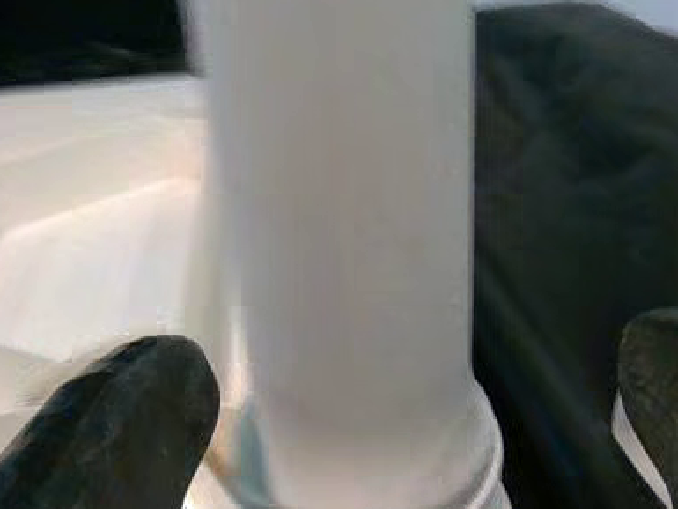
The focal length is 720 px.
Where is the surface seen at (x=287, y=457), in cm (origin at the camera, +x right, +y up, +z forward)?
(-0.8, -3.4, 11.8)

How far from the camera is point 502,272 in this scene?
282 mm

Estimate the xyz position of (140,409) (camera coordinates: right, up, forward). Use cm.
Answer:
(-2.2, -1.7, 7.8)

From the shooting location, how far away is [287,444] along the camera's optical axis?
0.117 m

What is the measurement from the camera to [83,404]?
0.244 ft

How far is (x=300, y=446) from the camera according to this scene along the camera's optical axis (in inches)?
4.56

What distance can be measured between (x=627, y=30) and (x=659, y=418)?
0.455m

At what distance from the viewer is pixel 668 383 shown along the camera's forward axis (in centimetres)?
8.8

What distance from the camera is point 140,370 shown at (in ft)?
0.274

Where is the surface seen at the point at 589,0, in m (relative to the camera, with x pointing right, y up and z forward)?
(0.175, 0.176, 0.490)

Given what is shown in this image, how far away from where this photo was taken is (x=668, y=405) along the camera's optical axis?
0.287ft

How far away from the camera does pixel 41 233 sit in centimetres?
28.8

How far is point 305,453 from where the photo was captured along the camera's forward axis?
116 millimetres
